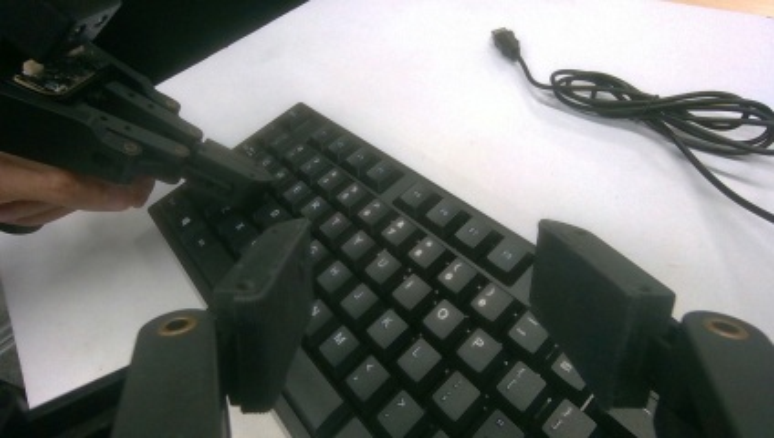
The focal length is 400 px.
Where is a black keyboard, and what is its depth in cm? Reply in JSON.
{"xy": [431, 360], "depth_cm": 15.4}
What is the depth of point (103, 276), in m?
0.24
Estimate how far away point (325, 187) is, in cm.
22.6
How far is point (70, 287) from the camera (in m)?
0.24
